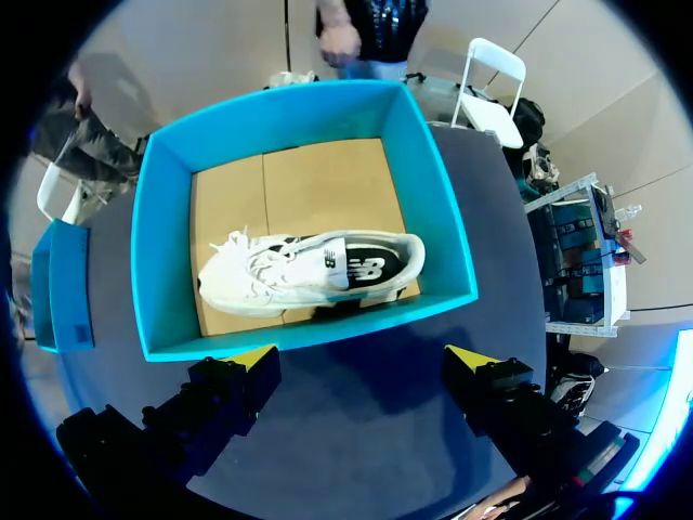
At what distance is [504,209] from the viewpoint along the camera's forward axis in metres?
0.406

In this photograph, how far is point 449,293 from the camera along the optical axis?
257mm

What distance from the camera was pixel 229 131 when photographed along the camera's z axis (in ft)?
0.817

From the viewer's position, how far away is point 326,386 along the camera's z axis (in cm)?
31.1

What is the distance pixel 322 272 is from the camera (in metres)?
0.226

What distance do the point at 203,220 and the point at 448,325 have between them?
0.444m

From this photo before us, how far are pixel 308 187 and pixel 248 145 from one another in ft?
0.418

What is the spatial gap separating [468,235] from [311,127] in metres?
0.326

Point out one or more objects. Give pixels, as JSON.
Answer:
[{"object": "white lace-up shoe", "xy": [309, 272]}]

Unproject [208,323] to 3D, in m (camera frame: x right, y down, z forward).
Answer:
(-0.237, 0.088, 0.287)

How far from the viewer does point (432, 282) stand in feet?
0.979

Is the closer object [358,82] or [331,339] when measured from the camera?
[331,339]

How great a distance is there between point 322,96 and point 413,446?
1.916 ft

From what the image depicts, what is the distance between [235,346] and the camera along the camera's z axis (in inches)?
7.07

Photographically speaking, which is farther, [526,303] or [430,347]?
[526,303]

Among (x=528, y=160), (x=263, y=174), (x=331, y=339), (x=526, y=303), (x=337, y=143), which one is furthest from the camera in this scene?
(x=528, y=160)

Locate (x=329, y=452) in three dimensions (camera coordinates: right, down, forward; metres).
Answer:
(-0.055, 0.319, 0.293)

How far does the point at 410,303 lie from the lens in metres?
0.258
